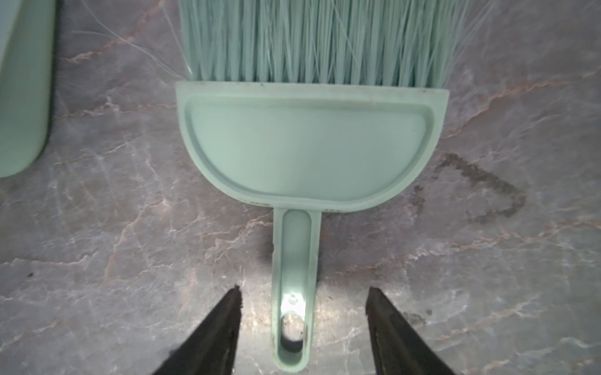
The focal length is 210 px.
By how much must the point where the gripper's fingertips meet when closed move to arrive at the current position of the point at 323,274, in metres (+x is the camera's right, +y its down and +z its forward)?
(0.011, -0.005, 0.015)

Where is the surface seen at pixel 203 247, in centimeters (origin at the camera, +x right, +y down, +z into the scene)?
(-5.5, 3.4, 11.5)

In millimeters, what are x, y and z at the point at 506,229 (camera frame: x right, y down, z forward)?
(94, 22, 98)

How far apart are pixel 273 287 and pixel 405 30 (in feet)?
0.434

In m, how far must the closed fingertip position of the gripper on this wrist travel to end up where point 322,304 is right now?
0.023

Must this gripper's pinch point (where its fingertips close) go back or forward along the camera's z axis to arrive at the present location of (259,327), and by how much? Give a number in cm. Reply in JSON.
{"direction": "forward", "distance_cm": 2.2}

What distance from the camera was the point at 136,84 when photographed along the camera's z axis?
0.111 meters

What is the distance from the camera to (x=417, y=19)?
0.308ft

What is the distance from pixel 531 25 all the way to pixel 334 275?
0.448 ft

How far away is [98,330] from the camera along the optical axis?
128 mm

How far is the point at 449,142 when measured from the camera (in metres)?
0.097

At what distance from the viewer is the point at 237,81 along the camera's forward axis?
0.336 ft

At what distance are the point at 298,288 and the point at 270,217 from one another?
3.8cm

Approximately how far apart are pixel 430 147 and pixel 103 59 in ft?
0.563

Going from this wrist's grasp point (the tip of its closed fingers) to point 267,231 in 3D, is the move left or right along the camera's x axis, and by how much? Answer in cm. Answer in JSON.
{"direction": "left", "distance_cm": 1.8}

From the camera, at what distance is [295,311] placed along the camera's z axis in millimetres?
112

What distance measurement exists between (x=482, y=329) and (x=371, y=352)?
0.067 meters

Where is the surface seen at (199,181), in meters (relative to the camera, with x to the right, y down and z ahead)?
(-0.056, 0.000, 0.112)

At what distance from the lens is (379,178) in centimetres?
10.2

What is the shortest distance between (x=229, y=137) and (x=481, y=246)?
131 mm

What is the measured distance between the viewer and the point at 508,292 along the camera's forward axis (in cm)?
10.1

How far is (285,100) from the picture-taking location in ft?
0.324
